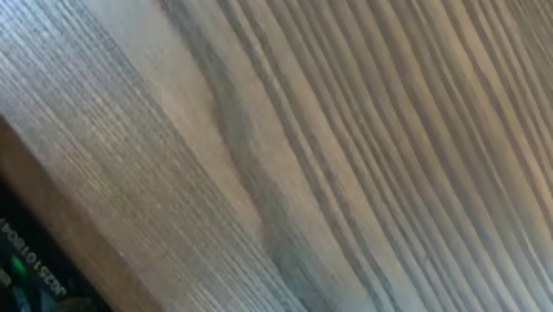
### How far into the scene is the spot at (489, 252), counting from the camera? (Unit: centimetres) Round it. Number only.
29

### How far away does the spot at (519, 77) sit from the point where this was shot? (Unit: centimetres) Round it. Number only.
25

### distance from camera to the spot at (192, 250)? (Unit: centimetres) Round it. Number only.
31

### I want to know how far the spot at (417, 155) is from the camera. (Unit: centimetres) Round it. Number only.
27

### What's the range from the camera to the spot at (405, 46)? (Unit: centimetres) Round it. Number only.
26

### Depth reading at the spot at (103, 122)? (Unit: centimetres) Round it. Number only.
29

